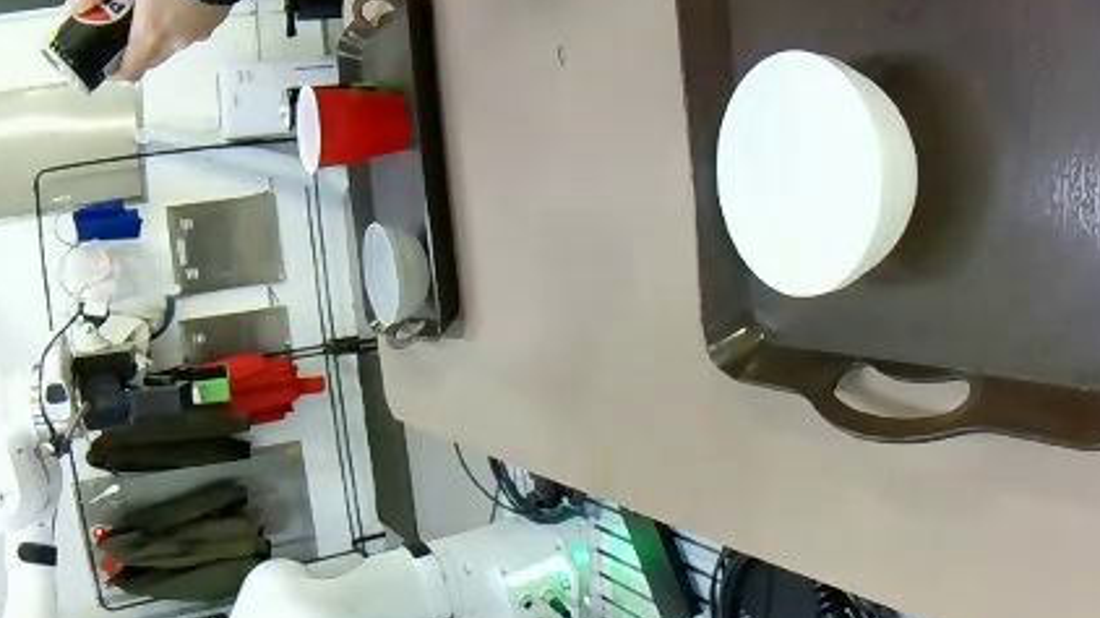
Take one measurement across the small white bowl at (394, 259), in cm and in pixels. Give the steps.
Actual span ~ 10.7 cm
Edge pixels: (396, 228), (396, 324)
Apparent span = 324 - 228 = 96 px
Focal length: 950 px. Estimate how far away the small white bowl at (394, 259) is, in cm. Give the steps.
Depth = focal length * actual span / apparent span = 950 * 10.7 / 96 = 105.9 cm
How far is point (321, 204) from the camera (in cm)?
420.3
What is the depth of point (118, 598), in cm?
428.9
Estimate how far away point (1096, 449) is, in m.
0.331
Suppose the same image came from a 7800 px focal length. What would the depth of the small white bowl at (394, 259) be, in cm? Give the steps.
Depth = focal length * actual span / apparent span = 7800 * 10.7 / 96 = 869.4 cm
